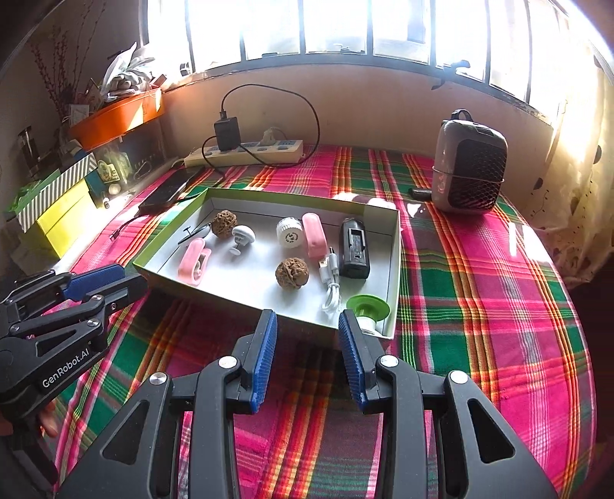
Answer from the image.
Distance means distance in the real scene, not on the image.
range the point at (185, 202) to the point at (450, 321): 38.8 cm.
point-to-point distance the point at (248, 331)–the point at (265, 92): 49.6 cm.
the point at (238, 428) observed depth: 12.5 cm.
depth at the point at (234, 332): 17.9 cm.
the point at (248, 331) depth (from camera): 17.9 cm.
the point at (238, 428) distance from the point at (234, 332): 7.8 cm.
